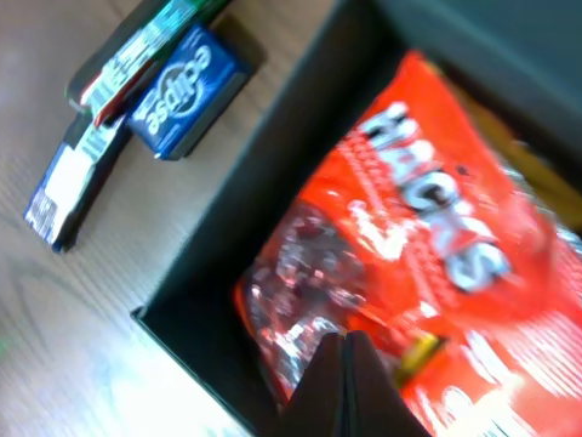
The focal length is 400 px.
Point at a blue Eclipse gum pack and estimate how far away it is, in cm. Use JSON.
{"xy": [190, 92], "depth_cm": 22.8}
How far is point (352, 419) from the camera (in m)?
0.060
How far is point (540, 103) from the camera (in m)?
0.138
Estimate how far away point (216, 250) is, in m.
0.206
